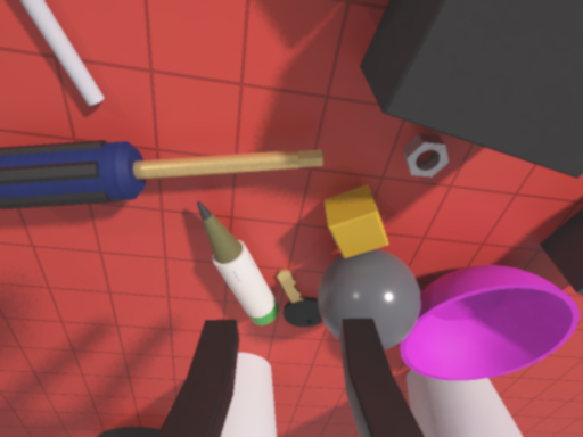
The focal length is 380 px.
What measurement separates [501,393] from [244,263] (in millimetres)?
273

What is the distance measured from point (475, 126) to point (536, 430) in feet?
1.322

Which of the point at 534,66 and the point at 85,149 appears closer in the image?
the point at 534,66

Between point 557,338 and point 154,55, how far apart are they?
0.249 meters

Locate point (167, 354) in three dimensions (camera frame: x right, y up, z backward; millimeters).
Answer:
(-89, -97, -270)

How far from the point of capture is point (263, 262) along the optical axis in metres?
0.212

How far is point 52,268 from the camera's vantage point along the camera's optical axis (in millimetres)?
211

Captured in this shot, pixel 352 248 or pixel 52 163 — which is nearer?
pixel 52 163

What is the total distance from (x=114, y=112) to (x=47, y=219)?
0.075 m

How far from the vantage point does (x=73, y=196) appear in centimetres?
14.8

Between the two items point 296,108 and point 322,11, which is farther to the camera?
point 296,108

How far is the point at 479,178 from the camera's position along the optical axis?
0.178 meters

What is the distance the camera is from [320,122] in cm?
15.8

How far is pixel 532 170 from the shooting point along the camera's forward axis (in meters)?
0.176

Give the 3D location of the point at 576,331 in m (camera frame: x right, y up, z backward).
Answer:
(0.200, -0.079, -0.264)

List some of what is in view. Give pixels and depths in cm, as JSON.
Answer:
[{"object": "marker", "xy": [239, 270], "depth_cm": 19.0}, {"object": "screwdriver", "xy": [113, 171], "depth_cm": 14.4}, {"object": "box", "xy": [486, 74], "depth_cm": 10.4}, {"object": "key", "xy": [298, 304], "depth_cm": 23.2}, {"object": "cube", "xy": [355, 222], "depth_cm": 16.5}, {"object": "bowl", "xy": [487, 323], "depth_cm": 24.1}]

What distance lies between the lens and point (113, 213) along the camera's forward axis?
18.7cm

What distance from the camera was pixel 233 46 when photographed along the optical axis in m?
0.138
